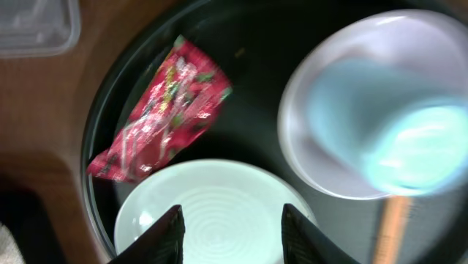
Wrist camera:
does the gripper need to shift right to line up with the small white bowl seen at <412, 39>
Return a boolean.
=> true
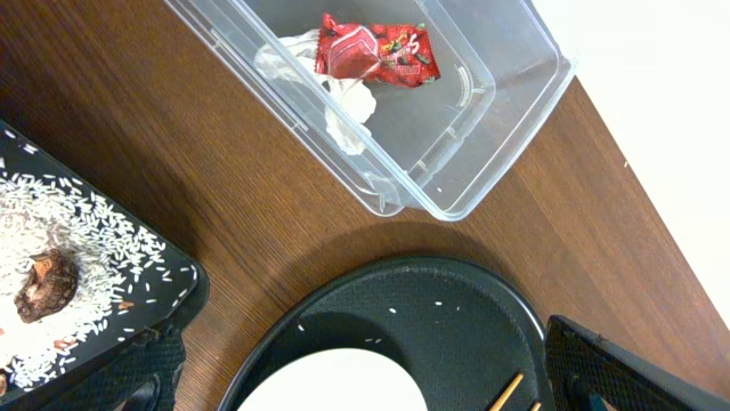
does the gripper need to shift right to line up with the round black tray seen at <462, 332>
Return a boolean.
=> true
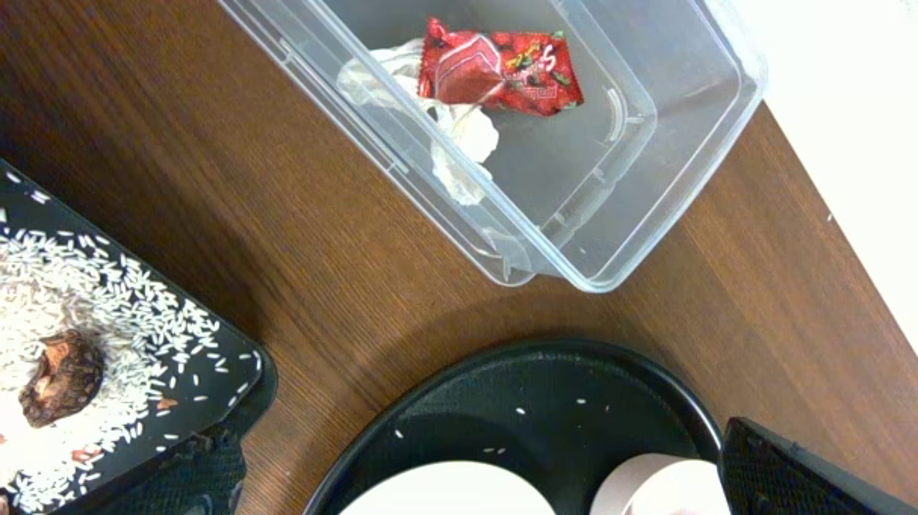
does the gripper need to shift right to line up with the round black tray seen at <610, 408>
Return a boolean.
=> true
